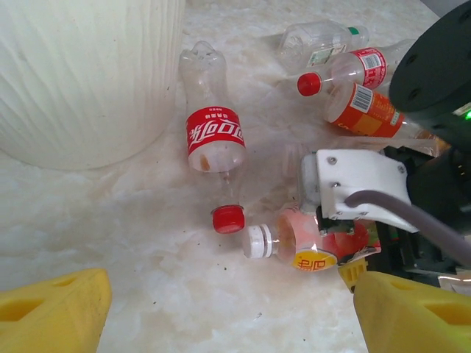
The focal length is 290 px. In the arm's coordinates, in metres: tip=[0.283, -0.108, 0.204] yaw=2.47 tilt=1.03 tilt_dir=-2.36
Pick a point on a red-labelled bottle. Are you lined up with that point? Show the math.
Red-labelled bottle: pixel (213, 132)
Going straight down, the gripper lands at: (190, 331)
Error right in the image ≈ 0.004 m
Error up in the image ≈ 0.175 m
Image right, in the arm's axes = (cos(yaw), sin(yaw)) = (cos(2.47), sin(2.47)) = (-0.783, 0.622)
Image up, in the arm's axes = (-sin(yaw), cos(yaw)) = (-0.622, -0.783)
Move = error right × image right + error up × image up = 0.004 × (-0.783, 0.622) + 0.175 × (-0.622, -0.783) = (-0.112, -0.135) m
New position = tip + move = (0.283, -0.108) + (-0.112, -0.135) = (0.171, -0.243) m
Distance to move = √((-0.112)² + (-0.135)²) = 0.175 m
Lined up (within 0.02 m)? 0.175 ≥ 0.02, so no
